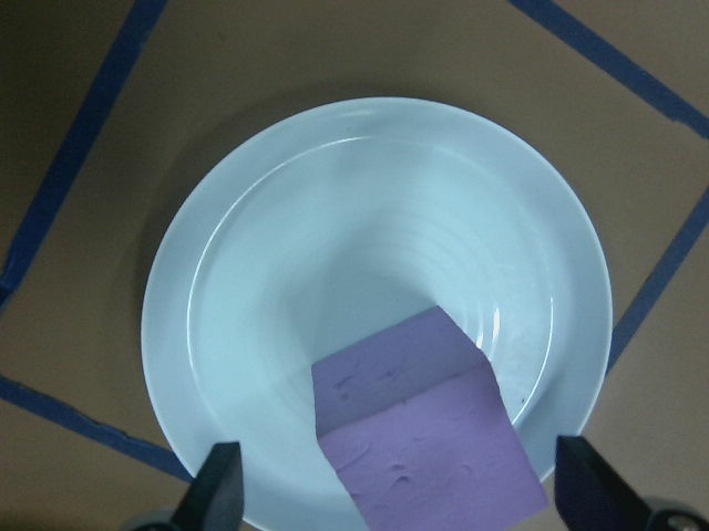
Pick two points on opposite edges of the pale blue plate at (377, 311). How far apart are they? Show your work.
True size ≈ 18.7 cm
Edge pixels: (145, 375), (599, 242)
Size in pixels = sqrt((599 - 145)^2 + (375 - 242)^2) = 473 px
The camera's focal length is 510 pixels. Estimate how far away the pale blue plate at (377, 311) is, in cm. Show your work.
Distance = focal length * true size / size in pixels = 510 * 18.7 / 473 = 20.2 cm
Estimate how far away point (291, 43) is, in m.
0.19
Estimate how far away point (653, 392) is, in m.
0.24
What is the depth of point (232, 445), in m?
0.14
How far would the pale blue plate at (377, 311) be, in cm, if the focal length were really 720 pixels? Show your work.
Distance = focal length * true size / size in pixels = 720 * 18.7 / 473 = 28.5 cm
